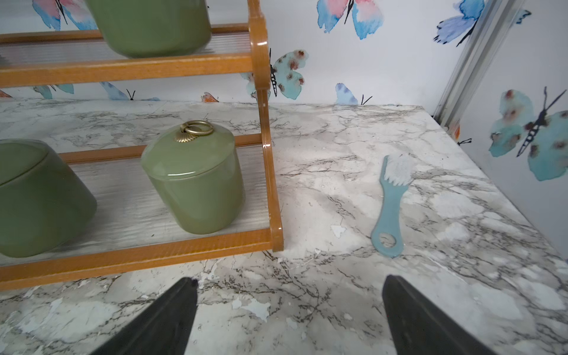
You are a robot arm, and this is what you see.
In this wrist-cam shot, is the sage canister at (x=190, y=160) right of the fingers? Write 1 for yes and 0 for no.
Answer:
0
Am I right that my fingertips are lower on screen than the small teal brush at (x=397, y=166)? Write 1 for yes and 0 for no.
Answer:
1
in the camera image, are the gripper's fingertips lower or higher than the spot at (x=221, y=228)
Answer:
lower
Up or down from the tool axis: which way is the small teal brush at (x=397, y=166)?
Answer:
down
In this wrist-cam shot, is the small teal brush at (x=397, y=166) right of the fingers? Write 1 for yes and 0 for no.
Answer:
1
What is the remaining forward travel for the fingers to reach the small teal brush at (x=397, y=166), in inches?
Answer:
8.2
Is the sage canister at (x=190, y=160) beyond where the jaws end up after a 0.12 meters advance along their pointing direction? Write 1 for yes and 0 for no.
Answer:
0
